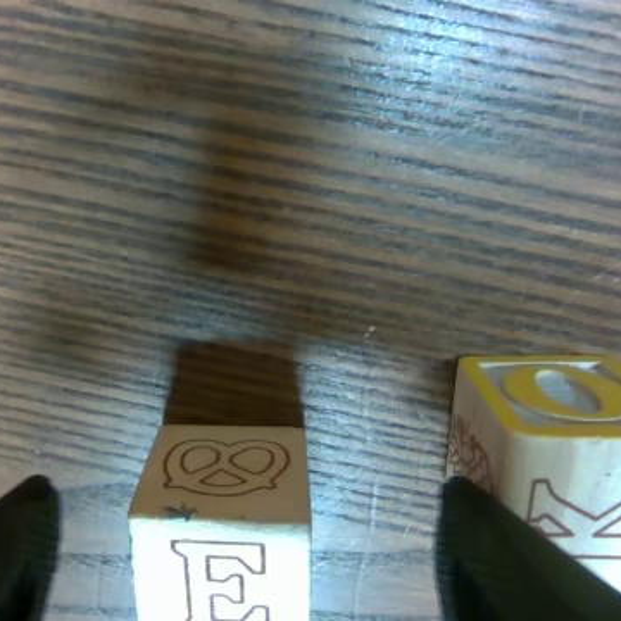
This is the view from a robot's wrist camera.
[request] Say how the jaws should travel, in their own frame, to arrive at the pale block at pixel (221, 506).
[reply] 0.1 inches to the left, 0.1 inches up and 0.1 inches back
